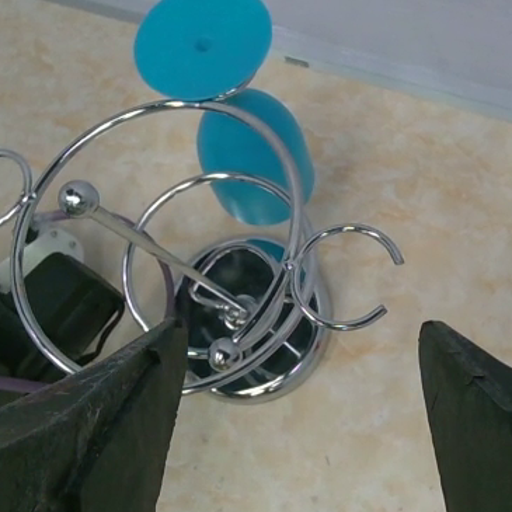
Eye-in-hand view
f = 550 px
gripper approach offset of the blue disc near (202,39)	0.19m.
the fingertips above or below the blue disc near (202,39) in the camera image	Below.
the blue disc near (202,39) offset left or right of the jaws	0.06m to the left.
